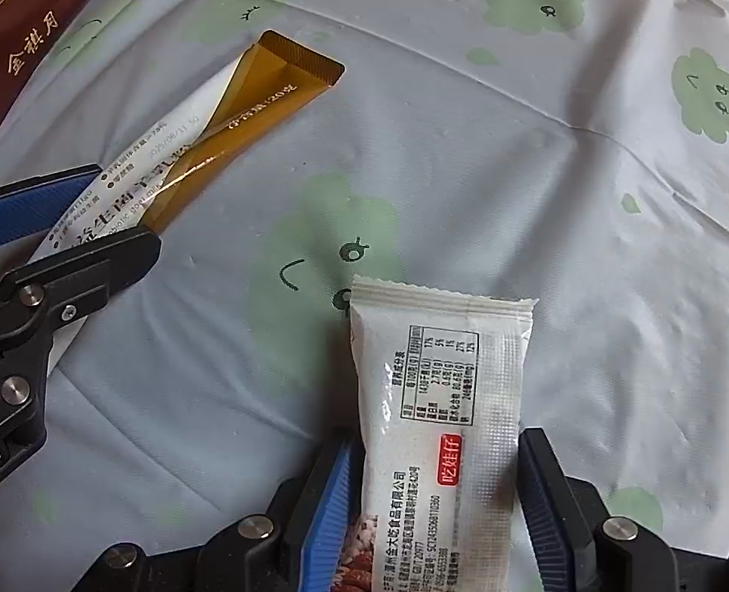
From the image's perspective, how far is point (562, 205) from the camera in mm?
138

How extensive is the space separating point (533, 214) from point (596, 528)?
9.7 centimetres

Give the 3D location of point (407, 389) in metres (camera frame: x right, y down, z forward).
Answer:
(0.010, 0.023, 0.112)

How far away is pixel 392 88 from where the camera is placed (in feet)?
0.513

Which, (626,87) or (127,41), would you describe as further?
(127,41)

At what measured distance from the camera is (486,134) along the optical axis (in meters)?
0.148

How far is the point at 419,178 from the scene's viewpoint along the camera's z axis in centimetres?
14.3

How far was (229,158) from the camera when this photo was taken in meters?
0.144

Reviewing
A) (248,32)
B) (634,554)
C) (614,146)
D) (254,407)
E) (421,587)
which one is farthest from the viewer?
(248,32)

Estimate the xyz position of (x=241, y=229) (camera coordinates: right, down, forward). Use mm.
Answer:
(-39, -20, 140)

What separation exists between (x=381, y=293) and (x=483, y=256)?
34mm

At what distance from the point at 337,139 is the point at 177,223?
0.059m

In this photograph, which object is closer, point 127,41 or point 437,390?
point 437,390

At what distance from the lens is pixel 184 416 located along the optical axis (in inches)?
4.79

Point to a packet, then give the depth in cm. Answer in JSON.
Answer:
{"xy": [447, 431], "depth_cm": 10.8}

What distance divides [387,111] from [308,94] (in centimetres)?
2.8

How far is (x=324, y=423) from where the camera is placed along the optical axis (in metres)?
0.120

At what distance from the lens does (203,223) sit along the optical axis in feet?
0.465
